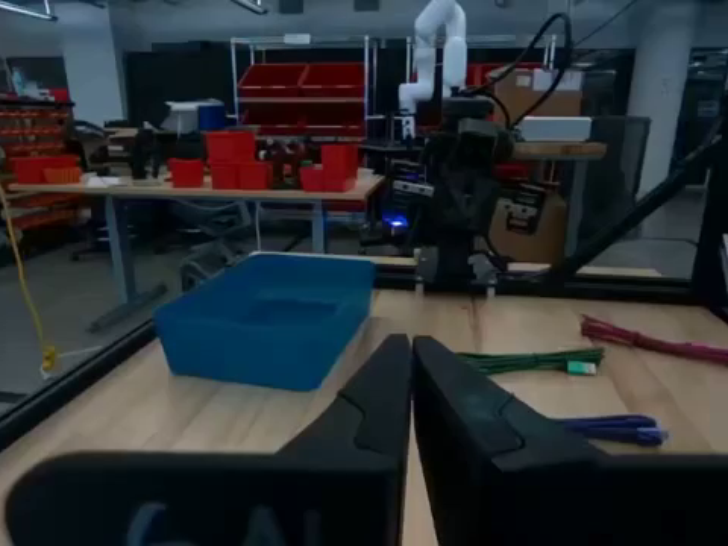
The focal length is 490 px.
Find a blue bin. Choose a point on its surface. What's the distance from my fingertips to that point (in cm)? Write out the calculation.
Where the fingertips would meet: at (418, 363), depth ≈ 11.0 cm
Blue bin: at (257, 331), depth ≈ 47.4 cm
Ahead = object depth - fingertip depth = 47.4 - 11.0 = 36.4 cm
Right of the fingertips ≈ -12.2 cm
Down from the fingertips ≈ 3.3 cm
Total distance = √(ahead² + right² + down²) = √(36.4² + (-12.2)² + 3.3²) = 38.5 cm
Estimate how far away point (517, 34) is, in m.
4.464
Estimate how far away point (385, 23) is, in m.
4.685
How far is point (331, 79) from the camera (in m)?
4.740
